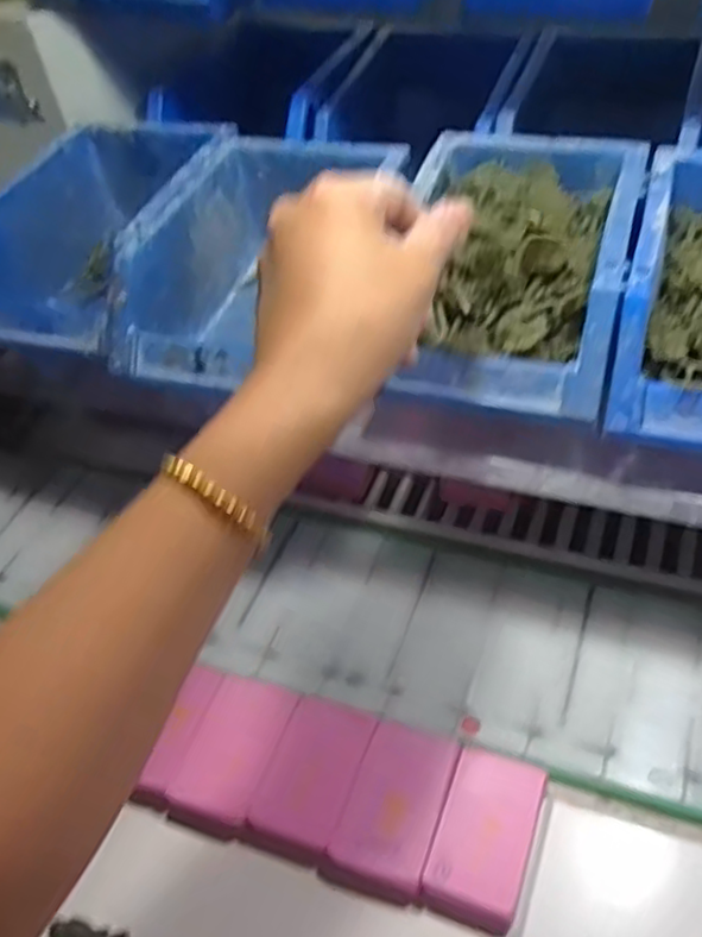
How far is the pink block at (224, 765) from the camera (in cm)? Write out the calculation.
Edge pixels: (261, 682), (196, 827)
True size ≈ 8.1 cm
Size in the image = √((261 − 196)² + (827 − 682)²) = 159 px
Focal length ≈ 790 px
Distance = focal length × true size ÷ size in the image = 790 × 8.1 ÷ 159 = 40.2 cm
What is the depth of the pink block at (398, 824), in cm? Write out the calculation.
Edge pixels: (421, 731), (367, 893)
True size ≈ 8.2 cm
Size in the image = √((421 − 367)² + (893 − 731)²) = 171 px
Distance = focal length × true size ÷ size in the image = 790 × 8.2 ÷ 171 = 37.9 cm
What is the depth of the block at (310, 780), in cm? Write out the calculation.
Edge pixels: (342, 704), (276, 852)
True size ≈ 8.1 cm
Size in the image = √((342 − 276)² + (852 − 704)²) = 162 px
Distance = focal length × true size ÷ size in the image = 790 × 8.1 ÷ 162 = 39.5 cm
